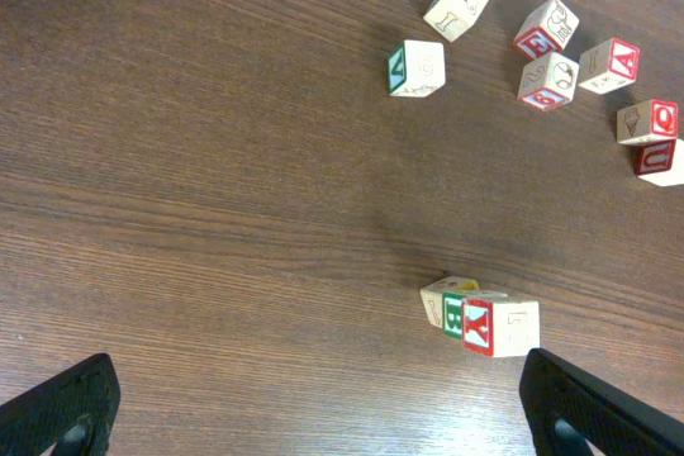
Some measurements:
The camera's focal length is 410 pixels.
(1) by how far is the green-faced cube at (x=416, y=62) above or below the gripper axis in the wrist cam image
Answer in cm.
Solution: up: 5.1
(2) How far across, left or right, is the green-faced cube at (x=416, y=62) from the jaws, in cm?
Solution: right: 6.5
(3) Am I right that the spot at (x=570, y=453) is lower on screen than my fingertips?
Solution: yes
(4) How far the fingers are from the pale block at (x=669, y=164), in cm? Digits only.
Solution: 40.7
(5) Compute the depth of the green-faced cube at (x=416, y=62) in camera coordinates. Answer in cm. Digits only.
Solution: 28.7
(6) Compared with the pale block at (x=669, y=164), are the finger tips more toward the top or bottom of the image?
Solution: bottom
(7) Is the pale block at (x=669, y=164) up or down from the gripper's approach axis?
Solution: down
